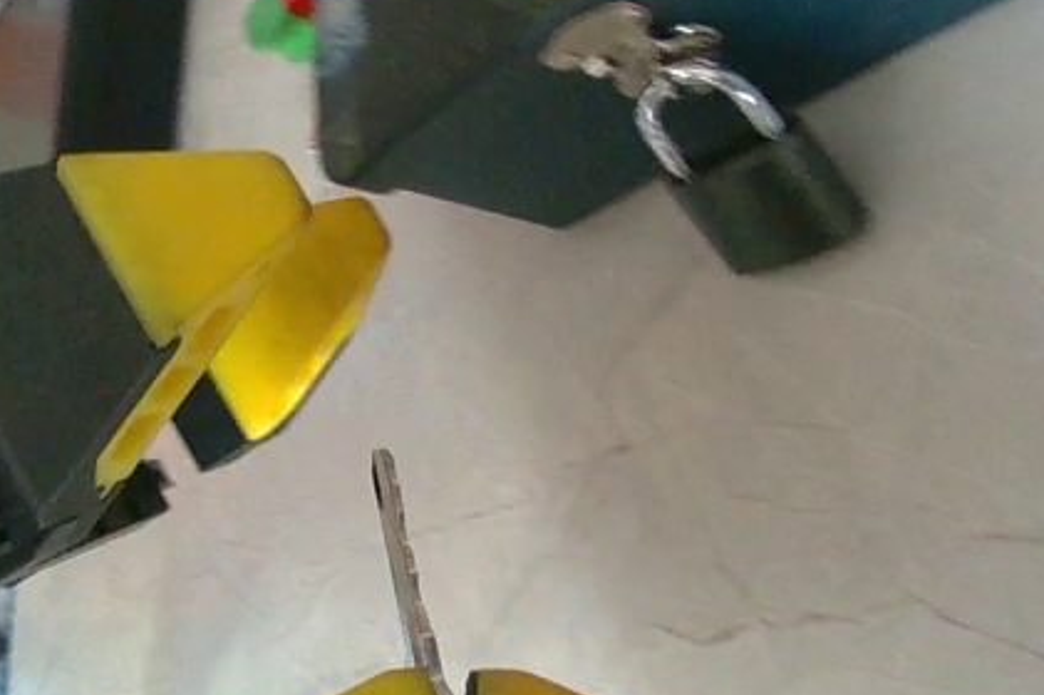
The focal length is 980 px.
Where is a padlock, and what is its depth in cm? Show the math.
Position in the image: (769, 199)
Endpoints: (667, 66), (812, 255)
Size in the image = sqrt((812 - 667)^2 + (255 - 66)^2) = 238 px
Real size ≈ 4.9 cm
Depth = focal length * real size / size in the image = 980 * 4.9 / 238 = 20.2 cm
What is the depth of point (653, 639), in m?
0.236
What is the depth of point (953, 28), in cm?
19.2
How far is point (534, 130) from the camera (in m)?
0.215
